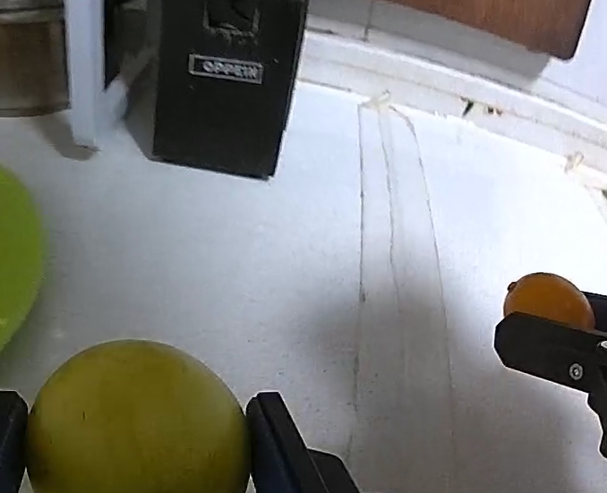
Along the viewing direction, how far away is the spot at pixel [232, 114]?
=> roughly 32.3 cm
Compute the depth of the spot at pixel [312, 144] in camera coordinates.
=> roughly 40.3 cm
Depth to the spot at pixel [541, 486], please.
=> roughly 22.4 cm
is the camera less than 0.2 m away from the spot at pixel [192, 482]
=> yep
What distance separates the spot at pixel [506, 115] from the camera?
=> roughly 49.5 cm
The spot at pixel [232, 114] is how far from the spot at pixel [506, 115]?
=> roughly 29.9 cm
